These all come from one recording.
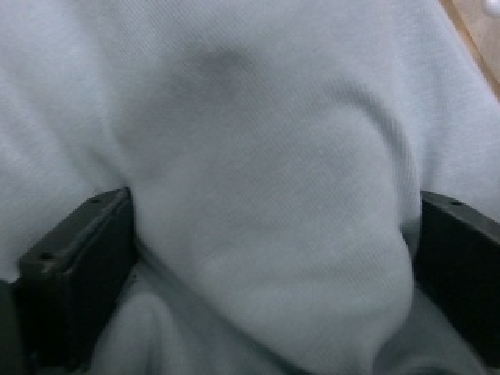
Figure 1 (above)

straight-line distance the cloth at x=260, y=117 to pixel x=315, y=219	0.027 m
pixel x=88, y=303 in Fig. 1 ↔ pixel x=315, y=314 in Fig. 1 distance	0.047 m
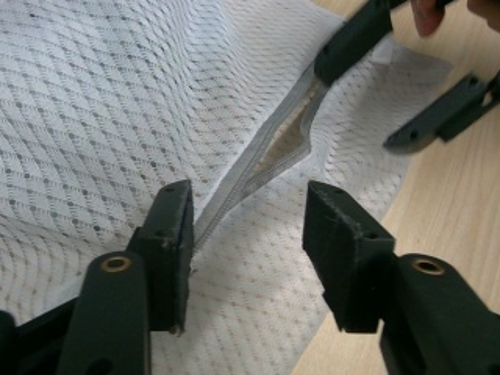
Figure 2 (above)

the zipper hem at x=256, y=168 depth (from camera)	0.178 m
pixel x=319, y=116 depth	0.202 m
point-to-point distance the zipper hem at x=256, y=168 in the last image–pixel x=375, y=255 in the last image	0.109 m
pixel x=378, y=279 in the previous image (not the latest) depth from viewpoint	0.075 m
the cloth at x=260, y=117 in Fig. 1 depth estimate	0.082 m
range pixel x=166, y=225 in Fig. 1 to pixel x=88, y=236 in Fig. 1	0.021 m
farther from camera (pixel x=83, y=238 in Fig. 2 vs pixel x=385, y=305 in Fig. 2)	Pixel x=83, y=238 in Fig. 2
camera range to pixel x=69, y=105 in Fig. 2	0.125 m
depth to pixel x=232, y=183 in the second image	0.169 m
